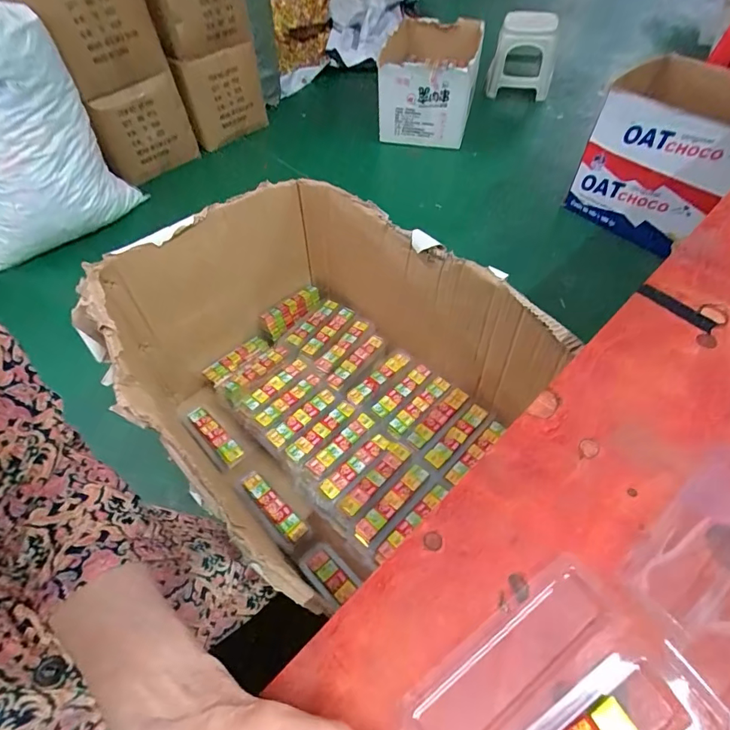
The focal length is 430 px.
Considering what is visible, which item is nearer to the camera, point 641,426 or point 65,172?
point 641,426

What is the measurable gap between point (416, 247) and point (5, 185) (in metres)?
1.50

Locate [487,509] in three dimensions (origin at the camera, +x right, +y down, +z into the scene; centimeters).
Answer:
(8.3, 9.8, 28.9)

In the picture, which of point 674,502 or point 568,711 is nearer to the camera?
point 568,711

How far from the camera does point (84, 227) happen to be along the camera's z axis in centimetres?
161.3

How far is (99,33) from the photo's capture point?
140.8 cm

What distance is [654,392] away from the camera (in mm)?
333

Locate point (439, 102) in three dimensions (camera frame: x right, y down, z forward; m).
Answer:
(0.340, -1.197, 1.947)

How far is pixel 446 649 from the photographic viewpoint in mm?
242

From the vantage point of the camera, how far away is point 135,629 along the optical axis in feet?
0.74

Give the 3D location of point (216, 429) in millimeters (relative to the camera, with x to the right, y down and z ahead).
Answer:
(-240, 104, 693)

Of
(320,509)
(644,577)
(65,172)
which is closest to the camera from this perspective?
(644,577)

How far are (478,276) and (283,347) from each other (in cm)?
36.5

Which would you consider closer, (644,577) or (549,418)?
(644,577)

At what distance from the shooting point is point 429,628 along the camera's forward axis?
0.25 metres

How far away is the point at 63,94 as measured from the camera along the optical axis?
4.431 feet

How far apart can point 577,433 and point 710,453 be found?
90mm

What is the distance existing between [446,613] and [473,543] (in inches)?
1.78

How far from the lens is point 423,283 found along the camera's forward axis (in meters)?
0.65

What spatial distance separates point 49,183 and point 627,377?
1780 mm

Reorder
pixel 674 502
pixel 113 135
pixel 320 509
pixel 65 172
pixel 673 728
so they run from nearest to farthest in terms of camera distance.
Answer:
pixel 673 728, pixel 674 502, pixel 320 509, pixel 65 172, pixel 113 135

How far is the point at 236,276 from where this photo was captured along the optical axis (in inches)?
29.59

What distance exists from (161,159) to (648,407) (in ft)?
6.69
